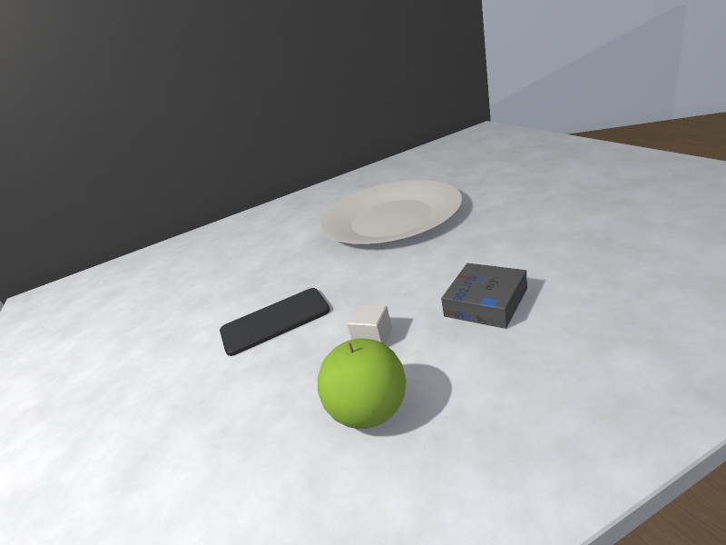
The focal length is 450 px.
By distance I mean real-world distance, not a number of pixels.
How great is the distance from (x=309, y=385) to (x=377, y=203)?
460mm

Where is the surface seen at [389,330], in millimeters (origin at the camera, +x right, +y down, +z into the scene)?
(31, 67, 522)

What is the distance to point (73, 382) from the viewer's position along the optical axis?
58.3 centimetres

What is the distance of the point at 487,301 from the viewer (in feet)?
1.610

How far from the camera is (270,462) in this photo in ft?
1.336

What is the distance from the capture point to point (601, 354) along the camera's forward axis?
42.9cm

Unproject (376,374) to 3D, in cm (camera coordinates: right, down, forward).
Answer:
(1.1, 8.7, 38.0)

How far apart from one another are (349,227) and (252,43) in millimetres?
429

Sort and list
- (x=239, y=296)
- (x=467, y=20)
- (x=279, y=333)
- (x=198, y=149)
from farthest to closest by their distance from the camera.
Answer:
(x=467, y=20)
(x=198, y=149)
(x=239, y=296)
(x=279, y=333)

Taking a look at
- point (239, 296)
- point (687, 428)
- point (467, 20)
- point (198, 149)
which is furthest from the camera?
point (467, 20)

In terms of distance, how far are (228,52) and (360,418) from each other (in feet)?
2.563

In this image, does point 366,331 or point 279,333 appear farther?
point 279,333

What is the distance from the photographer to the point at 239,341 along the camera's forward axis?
1.851 ft

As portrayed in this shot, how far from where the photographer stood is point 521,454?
360 mm

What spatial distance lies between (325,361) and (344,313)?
0.577 ft

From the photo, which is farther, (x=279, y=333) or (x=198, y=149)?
(x=198, y=149)

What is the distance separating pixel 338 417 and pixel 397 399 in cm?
5.4

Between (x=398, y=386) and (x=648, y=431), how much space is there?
0.652ft

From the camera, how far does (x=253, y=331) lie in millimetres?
578

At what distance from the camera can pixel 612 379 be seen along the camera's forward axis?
40.2cm

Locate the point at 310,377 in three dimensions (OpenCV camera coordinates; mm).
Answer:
(-57, 115, 492)

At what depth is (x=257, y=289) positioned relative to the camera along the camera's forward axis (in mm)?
686

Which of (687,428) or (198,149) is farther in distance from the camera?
(198,149)
